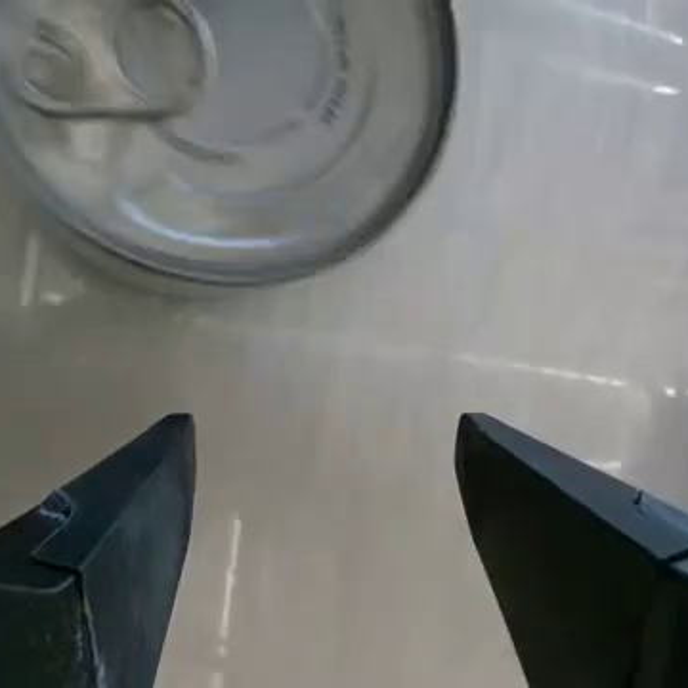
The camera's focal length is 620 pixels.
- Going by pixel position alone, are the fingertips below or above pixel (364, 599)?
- above
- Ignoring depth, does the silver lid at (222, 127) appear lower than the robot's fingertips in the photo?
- no
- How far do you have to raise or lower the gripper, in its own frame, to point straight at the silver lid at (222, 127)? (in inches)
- 2.1 in up
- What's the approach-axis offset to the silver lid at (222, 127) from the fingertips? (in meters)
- 0.033 m
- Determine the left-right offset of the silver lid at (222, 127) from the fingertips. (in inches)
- 0.9 in left
